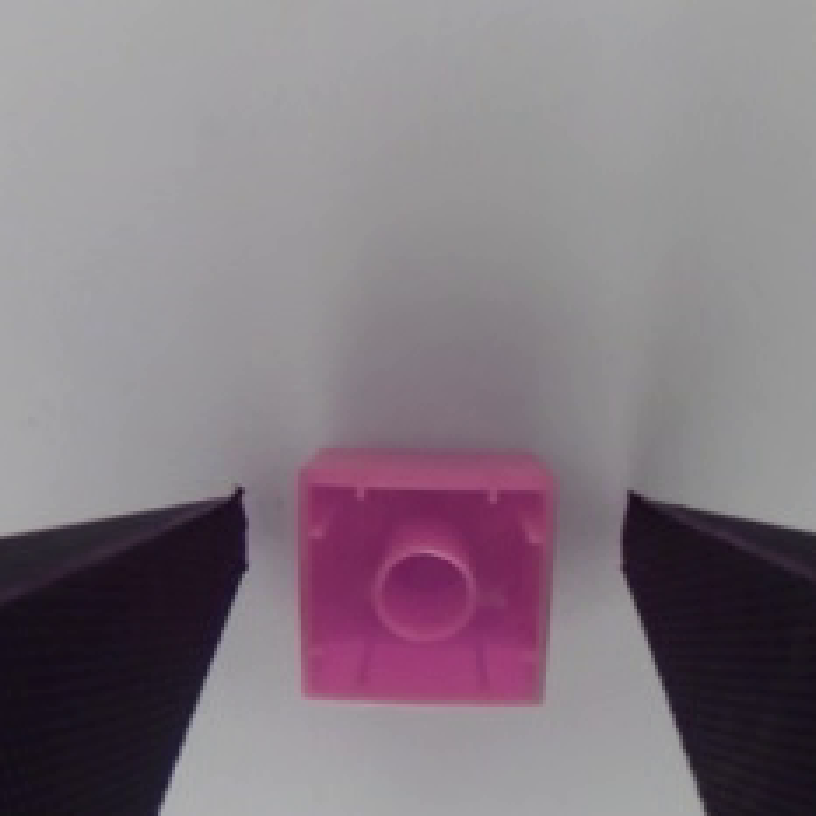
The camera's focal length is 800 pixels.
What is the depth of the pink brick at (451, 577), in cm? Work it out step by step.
True size ~ 3.2 cm
Edge pixels: (302, 577), (548, 577)
Size in the image = 548 - 302 = 246 px
Distance from the camera = focal length * true size / size in the image = 800 * 3.2 / 246 = 10.4 cm
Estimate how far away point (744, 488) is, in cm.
11.8
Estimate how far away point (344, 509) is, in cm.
9.9
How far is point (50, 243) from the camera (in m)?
0.117
